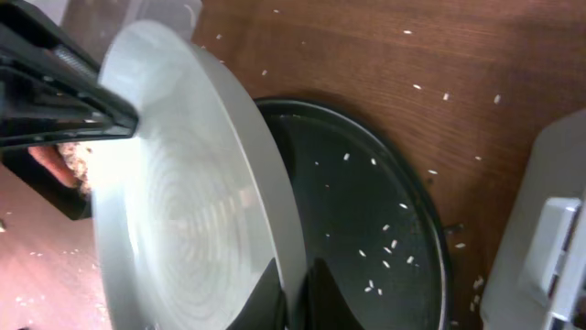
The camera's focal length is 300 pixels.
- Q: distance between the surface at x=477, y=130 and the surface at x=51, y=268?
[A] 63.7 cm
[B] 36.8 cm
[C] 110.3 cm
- A
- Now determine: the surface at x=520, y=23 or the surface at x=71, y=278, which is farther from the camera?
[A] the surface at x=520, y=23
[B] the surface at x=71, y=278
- B
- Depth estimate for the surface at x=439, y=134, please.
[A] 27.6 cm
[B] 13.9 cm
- A
